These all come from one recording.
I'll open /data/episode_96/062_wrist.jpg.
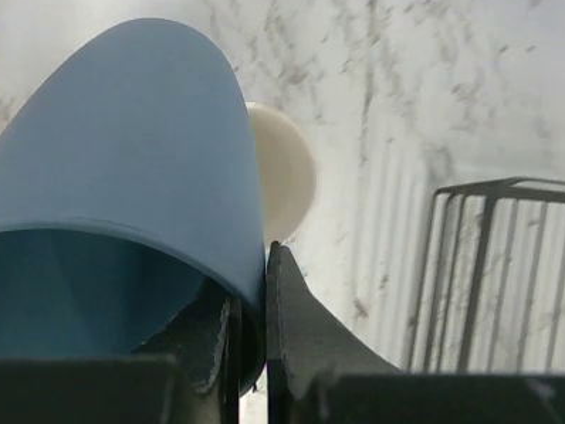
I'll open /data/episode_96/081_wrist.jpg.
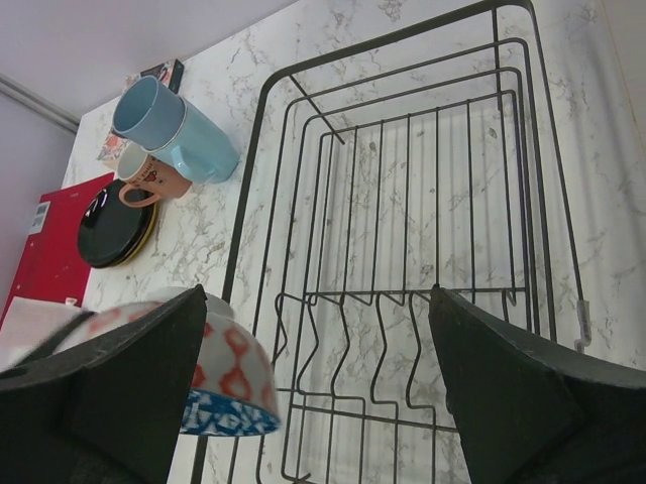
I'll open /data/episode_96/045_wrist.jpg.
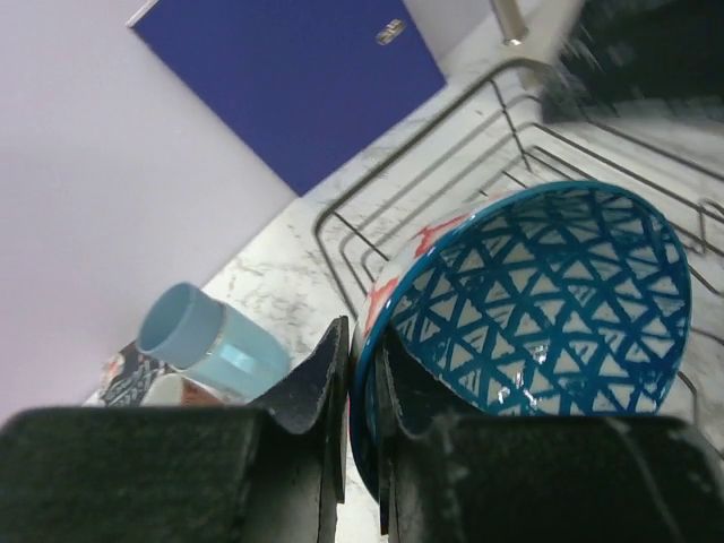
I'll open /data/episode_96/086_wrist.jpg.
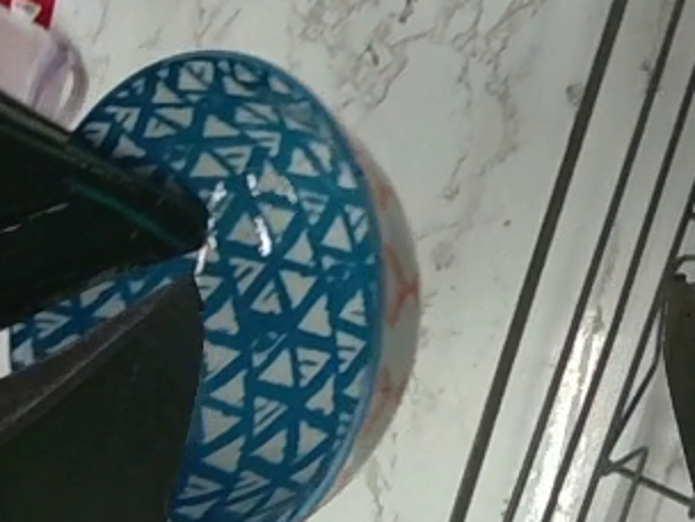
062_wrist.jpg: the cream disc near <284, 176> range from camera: 0.303 m
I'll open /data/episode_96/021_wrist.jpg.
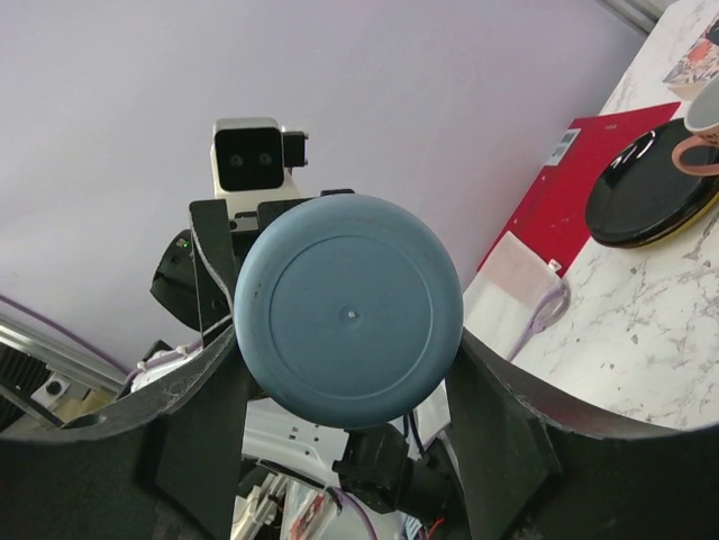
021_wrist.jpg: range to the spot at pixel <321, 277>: 0.102 m
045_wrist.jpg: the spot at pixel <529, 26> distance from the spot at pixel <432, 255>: 0.512 m
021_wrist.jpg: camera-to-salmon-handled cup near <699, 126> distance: 0.355 m
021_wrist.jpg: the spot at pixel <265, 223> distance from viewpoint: 0.261 m
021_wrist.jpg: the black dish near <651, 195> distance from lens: 0.451 m
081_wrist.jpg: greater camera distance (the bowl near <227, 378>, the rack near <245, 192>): the rack
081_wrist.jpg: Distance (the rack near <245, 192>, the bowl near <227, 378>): 0.240 m
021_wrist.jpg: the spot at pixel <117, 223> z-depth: 0.767 m
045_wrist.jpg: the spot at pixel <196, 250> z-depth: 0.700 m
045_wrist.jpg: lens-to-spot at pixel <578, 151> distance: 0.449 m
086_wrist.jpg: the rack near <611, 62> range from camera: 0.389 m
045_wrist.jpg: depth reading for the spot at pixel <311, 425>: 0.064 m
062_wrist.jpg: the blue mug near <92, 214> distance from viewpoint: 0.097 m
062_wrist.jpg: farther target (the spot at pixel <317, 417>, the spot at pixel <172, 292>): the spot at pixel <172, 292>
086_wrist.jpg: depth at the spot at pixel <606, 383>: 0.391 m
